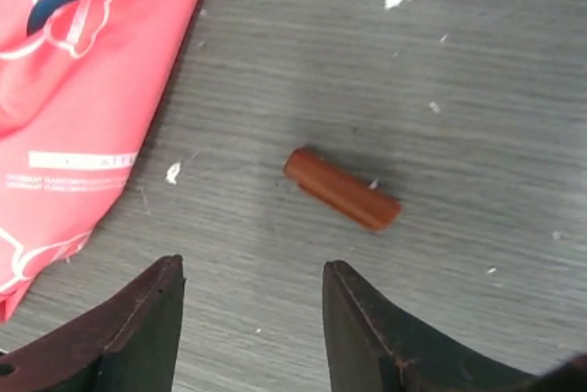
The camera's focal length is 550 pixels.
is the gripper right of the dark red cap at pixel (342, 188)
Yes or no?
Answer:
No
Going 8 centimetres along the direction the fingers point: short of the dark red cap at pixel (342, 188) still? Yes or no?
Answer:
No
